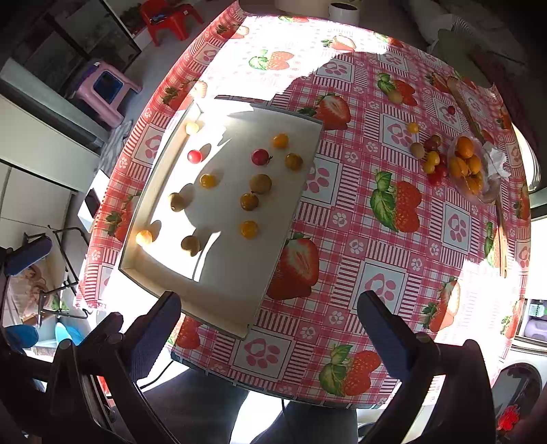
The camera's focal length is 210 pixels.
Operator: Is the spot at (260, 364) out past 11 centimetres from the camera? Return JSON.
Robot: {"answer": true}
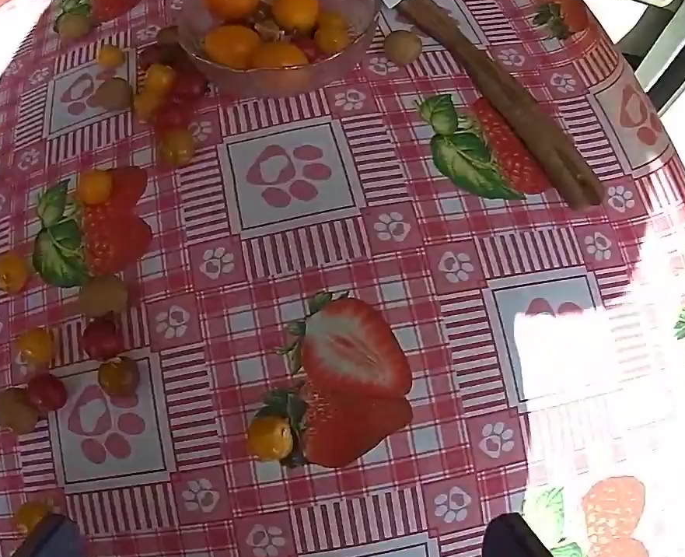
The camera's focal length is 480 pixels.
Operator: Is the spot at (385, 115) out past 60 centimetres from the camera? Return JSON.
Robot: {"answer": false}
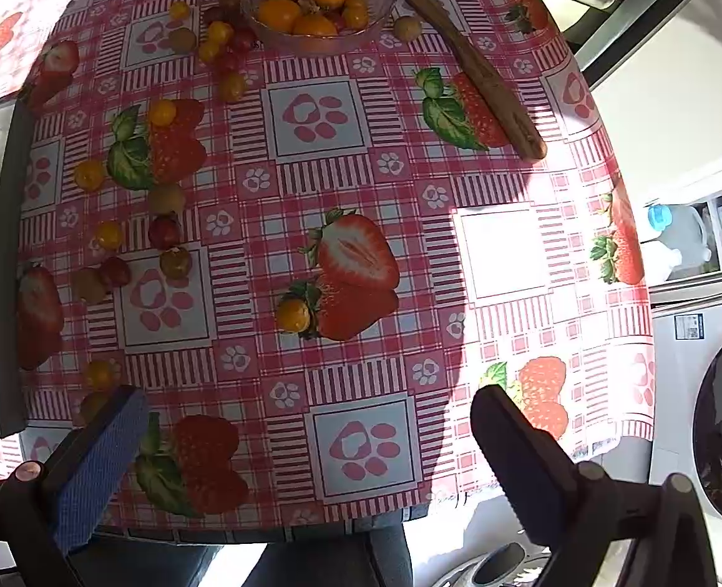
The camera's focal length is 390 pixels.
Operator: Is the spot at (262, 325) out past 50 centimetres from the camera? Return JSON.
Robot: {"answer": false}
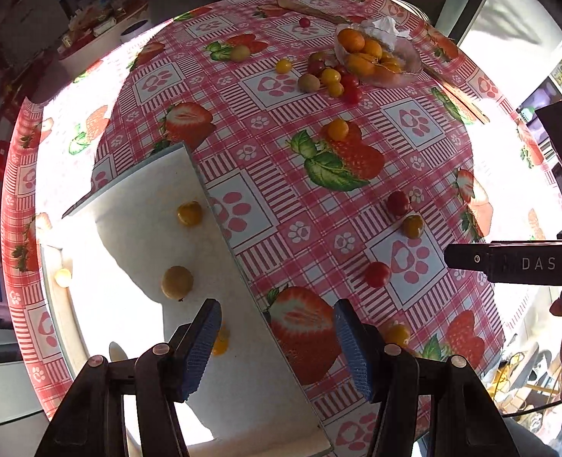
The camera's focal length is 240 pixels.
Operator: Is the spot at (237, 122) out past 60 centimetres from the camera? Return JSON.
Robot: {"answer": false}
